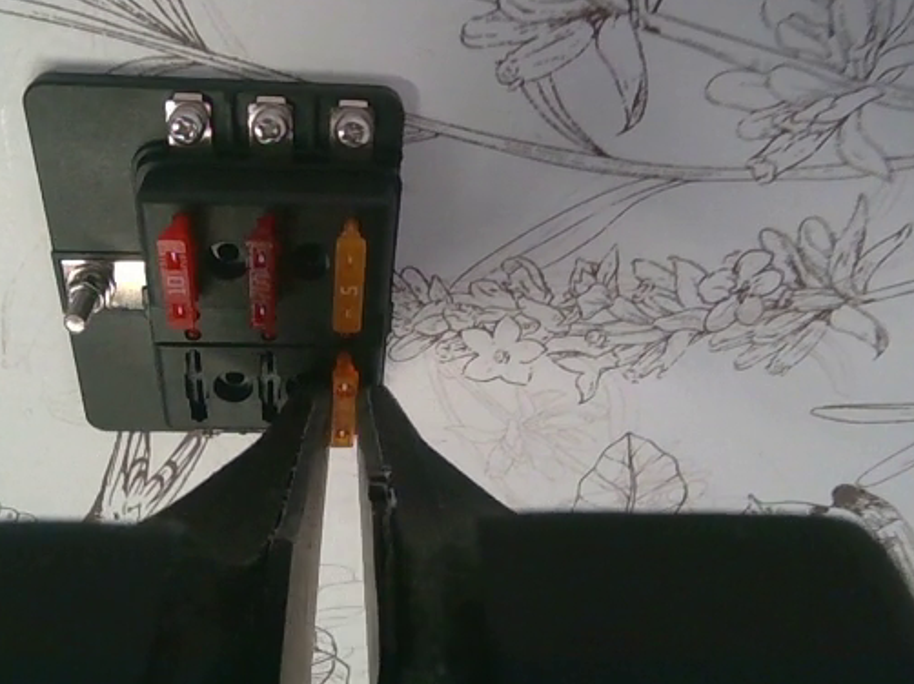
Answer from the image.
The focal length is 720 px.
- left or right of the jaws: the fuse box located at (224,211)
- left
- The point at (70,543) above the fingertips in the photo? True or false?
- false
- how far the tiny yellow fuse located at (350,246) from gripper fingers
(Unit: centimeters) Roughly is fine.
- approx. 4cm
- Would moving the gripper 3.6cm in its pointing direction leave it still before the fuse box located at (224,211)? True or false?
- false
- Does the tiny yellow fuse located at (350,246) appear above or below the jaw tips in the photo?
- above
